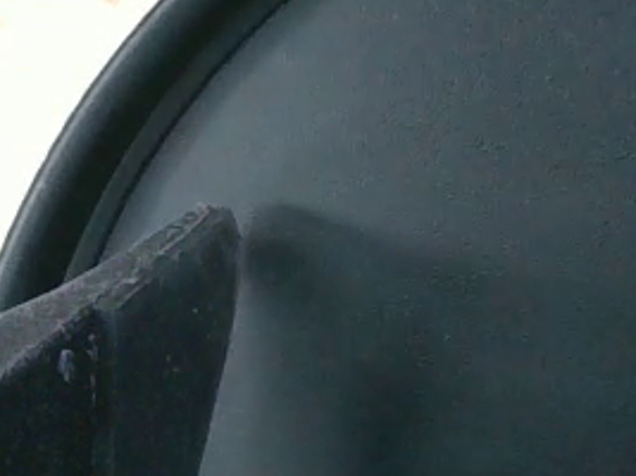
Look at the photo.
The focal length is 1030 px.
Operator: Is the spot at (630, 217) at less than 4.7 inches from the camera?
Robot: No
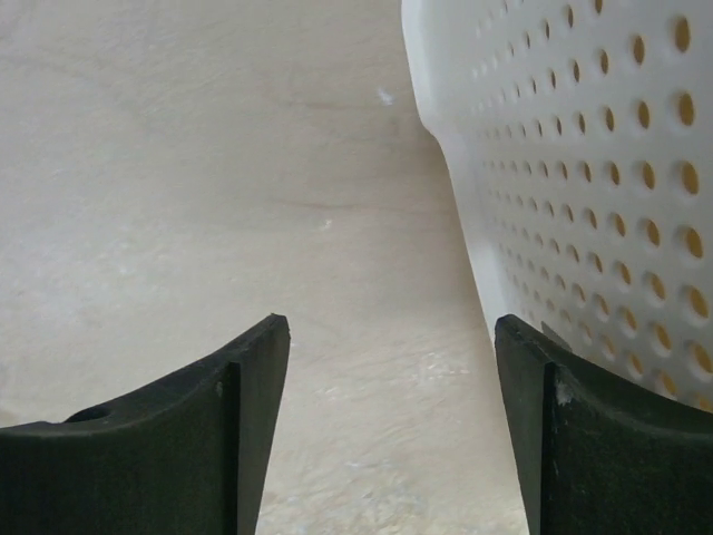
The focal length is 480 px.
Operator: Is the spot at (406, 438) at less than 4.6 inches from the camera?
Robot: No
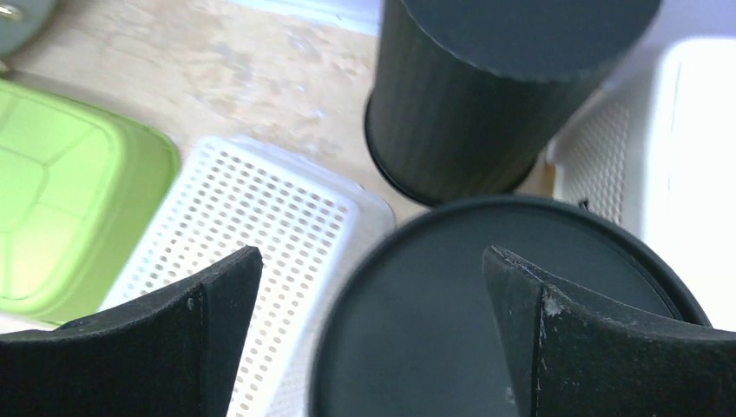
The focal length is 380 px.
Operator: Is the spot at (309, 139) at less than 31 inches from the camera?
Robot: Yes
